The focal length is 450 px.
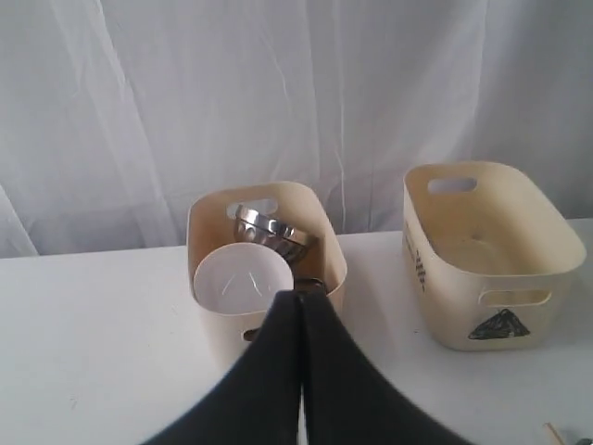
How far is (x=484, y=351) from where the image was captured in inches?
23.54

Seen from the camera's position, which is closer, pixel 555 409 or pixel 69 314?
pixel 555 409

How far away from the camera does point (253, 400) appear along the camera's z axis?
0.070 metres

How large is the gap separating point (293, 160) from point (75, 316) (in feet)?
1.358

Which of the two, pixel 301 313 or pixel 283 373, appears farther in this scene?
pixel 301 313

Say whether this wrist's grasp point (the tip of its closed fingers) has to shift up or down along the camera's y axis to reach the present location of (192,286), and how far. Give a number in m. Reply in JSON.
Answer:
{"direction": "down", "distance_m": 0.062}

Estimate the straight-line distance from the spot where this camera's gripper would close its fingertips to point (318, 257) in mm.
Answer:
530

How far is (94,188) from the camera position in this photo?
31.43 inches

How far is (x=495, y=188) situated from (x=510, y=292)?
230 millimetres

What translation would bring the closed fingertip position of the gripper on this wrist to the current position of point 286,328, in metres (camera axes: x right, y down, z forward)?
(-0.003, -0.006, -0.026)

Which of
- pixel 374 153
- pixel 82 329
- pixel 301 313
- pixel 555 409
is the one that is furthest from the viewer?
pixel 374 153

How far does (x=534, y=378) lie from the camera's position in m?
0.560

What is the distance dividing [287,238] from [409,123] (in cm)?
31.0

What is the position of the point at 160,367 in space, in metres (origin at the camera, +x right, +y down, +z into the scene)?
(-0.173, 0.214, 0.594)

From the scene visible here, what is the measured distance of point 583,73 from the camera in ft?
2.375

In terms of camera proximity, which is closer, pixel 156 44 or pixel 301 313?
pixel 301 313

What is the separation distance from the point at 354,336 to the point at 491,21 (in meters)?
0.493

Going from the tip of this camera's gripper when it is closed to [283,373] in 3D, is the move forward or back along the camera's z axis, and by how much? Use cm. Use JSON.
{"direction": "back", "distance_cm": 4.1}

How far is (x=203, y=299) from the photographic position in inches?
20.27

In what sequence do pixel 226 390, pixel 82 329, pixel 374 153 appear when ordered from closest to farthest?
1. pixel 226 390
2. pixel 82 329
3. pixel 374 153

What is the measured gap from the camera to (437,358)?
0.591 meters

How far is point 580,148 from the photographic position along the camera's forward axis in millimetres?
797

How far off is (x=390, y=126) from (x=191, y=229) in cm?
36.6

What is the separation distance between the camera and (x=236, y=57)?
679 millimetres

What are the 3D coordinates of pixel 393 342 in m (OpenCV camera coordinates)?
(0.132, 0.189, 0.616)

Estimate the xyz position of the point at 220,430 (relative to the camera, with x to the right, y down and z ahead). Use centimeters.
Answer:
(-1.0, 3.0, 6.1)

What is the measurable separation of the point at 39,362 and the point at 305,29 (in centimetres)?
58.3
